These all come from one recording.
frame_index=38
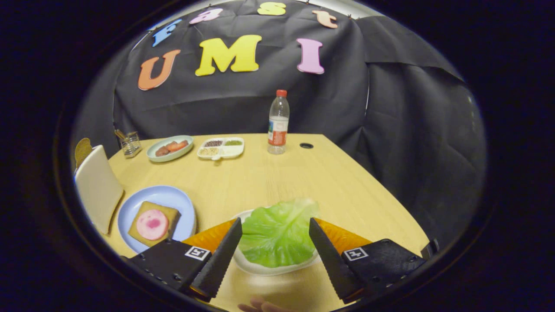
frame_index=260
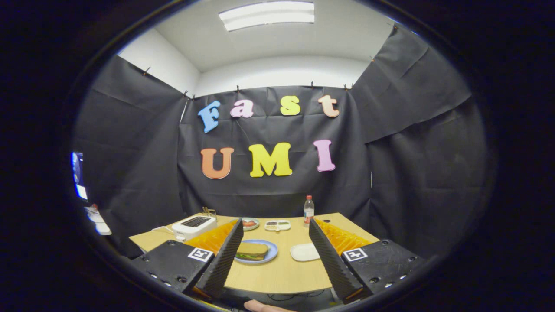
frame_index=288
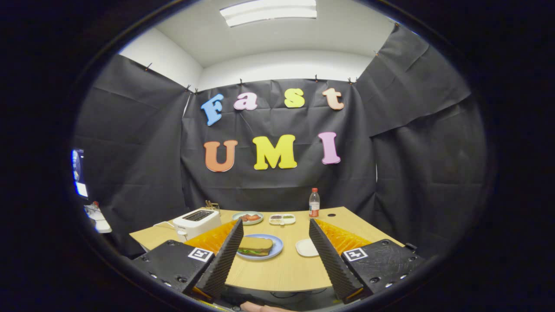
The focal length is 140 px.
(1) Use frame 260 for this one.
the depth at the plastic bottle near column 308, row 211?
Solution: 739 millimeters.
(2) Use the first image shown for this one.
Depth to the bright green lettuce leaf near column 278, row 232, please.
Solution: 175 millimeters.
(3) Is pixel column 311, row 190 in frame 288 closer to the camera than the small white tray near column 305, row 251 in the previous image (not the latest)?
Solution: No.
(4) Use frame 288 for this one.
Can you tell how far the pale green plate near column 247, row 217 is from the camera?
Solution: 767 millimeters.
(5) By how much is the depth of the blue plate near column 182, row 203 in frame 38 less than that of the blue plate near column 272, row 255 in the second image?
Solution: 222 millimeters.
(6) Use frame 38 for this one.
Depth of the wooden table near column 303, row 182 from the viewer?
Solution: 340 millimeters.
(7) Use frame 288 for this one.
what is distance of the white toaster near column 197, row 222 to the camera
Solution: 376 millimeters.
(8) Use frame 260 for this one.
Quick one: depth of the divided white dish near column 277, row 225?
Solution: 769 millimeters.
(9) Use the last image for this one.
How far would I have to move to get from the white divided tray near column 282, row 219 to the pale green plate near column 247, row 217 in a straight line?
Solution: 212 millimeters.
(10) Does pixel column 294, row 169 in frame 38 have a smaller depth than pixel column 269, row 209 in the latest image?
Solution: Yes.
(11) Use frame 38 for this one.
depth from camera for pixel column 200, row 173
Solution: 332 millimeters.
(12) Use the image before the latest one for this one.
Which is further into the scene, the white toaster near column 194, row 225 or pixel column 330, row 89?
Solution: Pixel column 330, row 89.
